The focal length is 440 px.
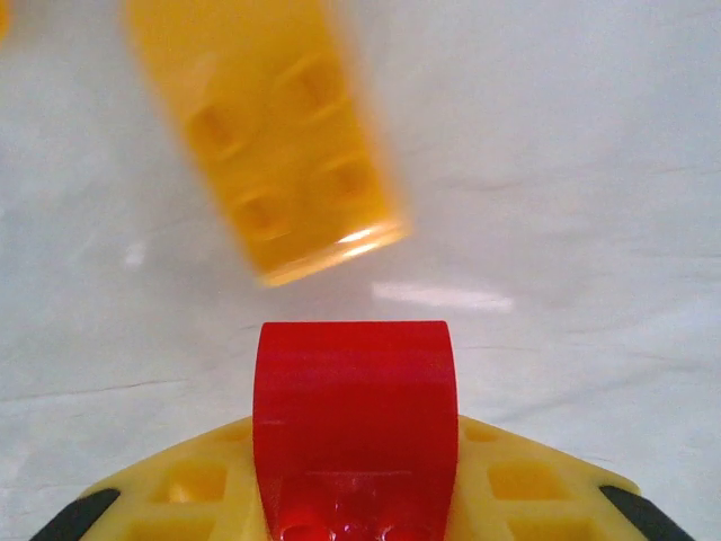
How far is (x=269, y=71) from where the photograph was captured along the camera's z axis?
0.068 m

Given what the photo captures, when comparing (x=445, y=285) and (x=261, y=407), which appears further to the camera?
(x=445, y=285)

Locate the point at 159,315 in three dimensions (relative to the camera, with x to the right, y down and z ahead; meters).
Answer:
(-0.048, 0.011, 0.109)

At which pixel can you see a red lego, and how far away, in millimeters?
(352, 418), 67 millimeters

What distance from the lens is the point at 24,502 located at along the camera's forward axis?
13.6 cm

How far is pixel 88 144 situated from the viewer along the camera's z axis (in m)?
0.088

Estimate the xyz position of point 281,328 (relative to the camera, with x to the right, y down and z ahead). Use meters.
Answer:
(-0.012, 0.010, 0.075)

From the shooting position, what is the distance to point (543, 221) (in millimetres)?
111

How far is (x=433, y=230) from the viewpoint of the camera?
0.108 m

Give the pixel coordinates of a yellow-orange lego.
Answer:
(270, 147)

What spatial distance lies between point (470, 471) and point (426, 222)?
0.058 metres

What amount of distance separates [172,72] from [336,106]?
0.026 metres

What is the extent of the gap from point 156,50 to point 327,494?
0.243ft

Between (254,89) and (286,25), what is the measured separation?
11mm

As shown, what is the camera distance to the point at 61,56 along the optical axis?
0.080m

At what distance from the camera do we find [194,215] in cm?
9.8

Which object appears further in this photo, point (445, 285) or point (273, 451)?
point (445, 285)

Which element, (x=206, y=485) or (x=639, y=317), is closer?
(x=206, y=485)

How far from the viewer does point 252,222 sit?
78 mm
